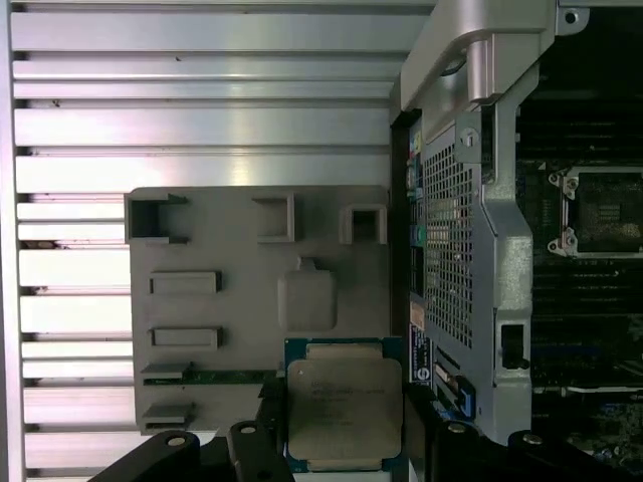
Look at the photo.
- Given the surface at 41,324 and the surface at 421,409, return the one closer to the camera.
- The surface at 421,409.
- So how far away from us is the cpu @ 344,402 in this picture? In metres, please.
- 0.144m.
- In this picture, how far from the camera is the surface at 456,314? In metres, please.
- 0.223m.
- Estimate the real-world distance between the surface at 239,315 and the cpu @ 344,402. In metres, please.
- 0.205m.
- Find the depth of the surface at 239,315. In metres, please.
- 0.334m.
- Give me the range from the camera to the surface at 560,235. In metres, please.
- 0.325m.
